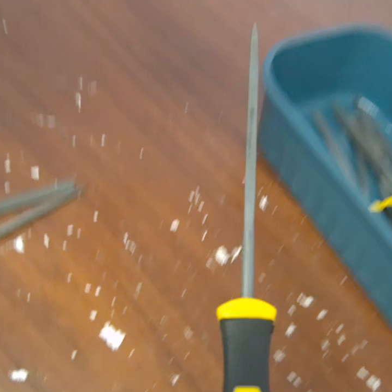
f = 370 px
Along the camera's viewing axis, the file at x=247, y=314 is 10.2 centimeters out.
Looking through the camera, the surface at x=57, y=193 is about 28.5 centimeters away.
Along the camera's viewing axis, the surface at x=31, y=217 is 26.8 centimeters out.
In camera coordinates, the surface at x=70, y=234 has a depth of 26.6 centimeters.
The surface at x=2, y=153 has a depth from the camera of 30.2 centimeters.
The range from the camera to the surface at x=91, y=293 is 24.0 centimeters.
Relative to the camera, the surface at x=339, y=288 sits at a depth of 26.6 centimeters.
